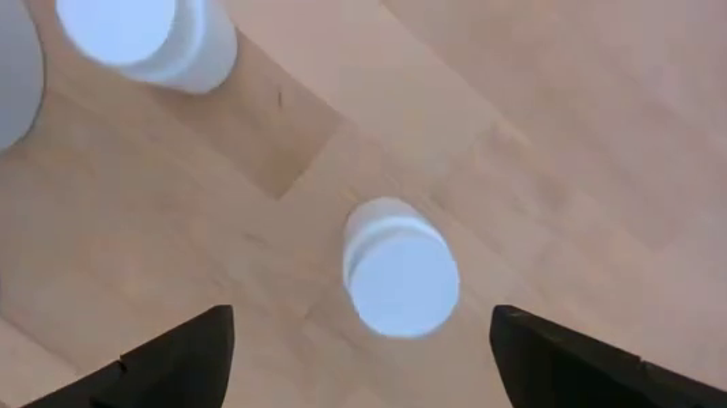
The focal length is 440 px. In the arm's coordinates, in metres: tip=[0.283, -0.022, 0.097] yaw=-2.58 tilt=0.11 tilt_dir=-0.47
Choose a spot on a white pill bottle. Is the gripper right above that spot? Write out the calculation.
White pill bottle: pixel (398, 279)
Spot straight below the gripper: (356, 277)
Error right in the picture ~ 0.014 m
Error up in the picture ~ 0.000 m
Picture right, in the arm's axes = (cos(yaw), sin(yaw)) = (cos(-2.58), sin(-2.58)) = (-0.846, -0.533)
Picture up, in the arm's axes = (-sin(yaw), cos(yaw)) = (0.533, -0.846)
Move = error right * picture right + error up * picture up = 0.014 * (-0.846, -0.533) + 0.000 * (0.533, -0.846) = (-0.012, -0.007) m
Goal = tip + move = (0.283, -0.022) + (-0.012, -0.007) = (0.271, -0.029) m
Distance to move = sqrt((-0.012)**2 + (-0.007)**2) = 0.014 m
Lined up (within 0.02 m)? 0.014 < 0.02, so yes
